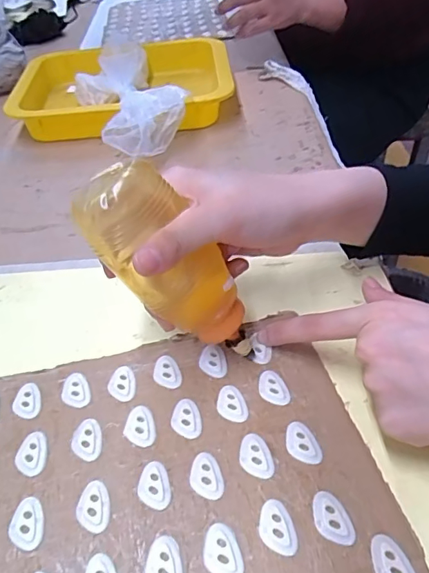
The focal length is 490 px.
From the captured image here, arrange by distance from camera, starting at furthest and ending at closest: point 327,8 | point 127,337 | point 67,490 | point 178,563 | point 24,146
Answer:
1. point 327,8
2. point 24,146
3. point 127,337
4. point 67,490
5. point 178,563

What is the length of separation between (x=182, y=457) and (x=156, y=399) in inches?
1.67

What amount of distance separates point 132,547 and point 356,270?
0.244 m

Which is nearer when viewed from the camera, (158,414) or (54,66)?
(158,414)

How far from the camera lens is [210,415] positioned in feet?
0.941

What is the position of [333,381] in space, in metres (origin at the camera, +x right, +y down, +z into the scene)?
(0.074, 0.059, 0.308)

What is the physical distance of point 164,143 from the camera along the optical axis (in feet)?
1.598

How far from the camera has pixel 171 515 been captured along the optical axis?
0.804 feet

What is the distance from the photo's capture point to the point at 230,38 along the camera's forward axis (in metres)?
0.717

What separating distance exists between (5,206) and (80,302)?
0.519ft

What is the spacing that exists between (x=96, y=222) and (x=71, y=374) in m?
0.112

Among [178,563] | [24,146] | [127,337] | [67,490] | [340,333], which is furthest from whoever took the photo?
[24,146]

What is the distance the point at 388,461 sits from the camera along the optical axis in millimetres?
269

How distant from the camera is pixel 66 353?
0.325 m

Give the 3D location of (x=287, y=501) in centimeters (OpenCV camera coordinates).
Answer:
(3.7, 11.0, 25.0)

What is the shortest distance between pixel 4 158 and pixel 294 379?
39.6 centimetres

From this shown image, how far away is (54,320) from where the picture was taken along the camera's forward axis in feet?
1.149

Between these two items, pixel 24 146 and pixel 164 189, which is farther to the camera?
pixel 24 146

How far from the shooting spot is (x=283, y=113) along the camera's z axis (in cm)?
56.1

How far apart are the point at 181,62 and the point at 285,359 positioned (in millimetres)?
480

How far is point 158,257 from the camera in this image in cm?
24.8

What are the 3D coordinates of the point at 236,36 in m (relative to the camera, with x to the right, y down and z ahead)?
(0.031, -0.362, 0.717)
